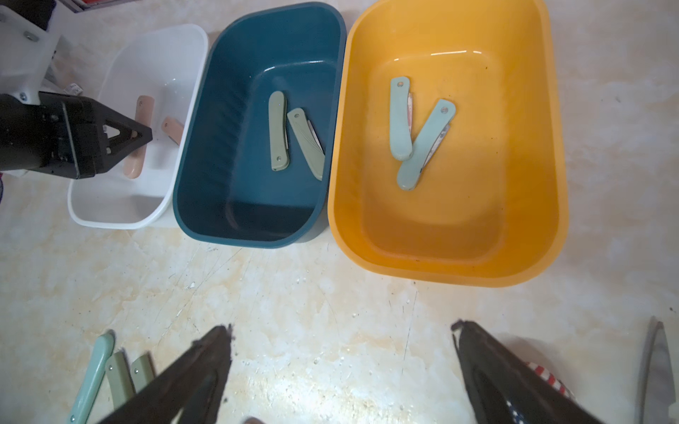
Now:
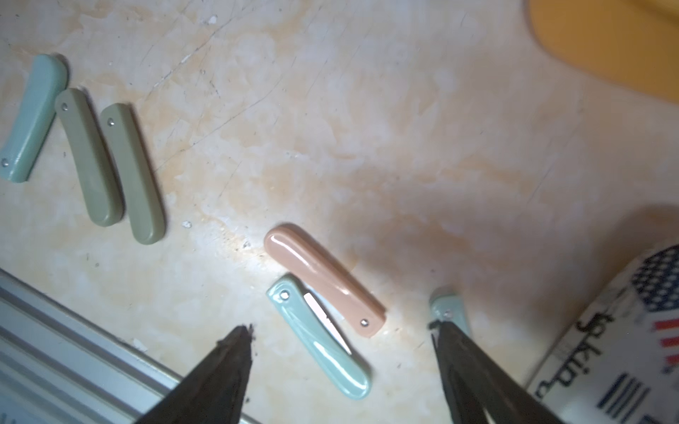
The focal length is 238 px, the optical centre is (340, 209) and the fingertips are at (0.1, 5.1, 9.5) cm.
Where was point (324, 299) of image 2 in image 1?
out of view
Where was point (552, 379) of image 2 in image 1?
out of view
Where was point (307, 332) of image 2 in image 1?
out of view
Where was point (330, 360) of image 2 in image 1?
out of view
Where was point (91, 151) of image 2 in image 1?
[123, 393]
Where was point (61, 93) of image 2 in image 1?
[109, 357]
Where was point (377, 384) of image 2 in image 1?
out of view
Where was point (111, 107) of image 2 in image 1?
[137, 358]
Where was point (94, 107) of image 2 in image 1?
[128, 359]
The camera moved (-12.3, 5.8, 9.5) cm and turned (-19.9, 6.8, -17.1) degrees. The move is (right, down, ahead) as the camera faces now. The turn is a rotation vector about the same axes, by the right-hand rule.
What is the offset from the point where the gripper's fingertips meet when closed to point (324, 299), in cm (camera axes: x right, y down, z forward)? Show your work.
Match in image 1: out of view, so can't triangulate
Depth by eye ≈ 17.5 cm
Right of the camera ≈ -1.2 cm
Down from the camera ≈ 6.2 cm
From the fingertips = (right, down, depth) - fingertips = (-1.2, 6.2, 17.5) - (0.1, 5.1, 9.5) = (-1.3, 1.1, 8.0) cm
Would closing now pinch that exact spot? no
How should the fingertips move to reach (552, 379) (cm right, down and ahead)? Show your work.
Match in image 1: out of view, so can't triangulate
Depth by eye ≈ 14.6 cm
Right of the camera ≈ 13.1 cm
Down from the camera ≈ 9.8 cm
From the fingertips = (right, down, depth) - fingertips = (13.1, 9.8, 14.6) - (0.1, 5.1, 9.5) = (13.0, 4.7, 5.1) cm
Would closing now pinch that exact spot? no
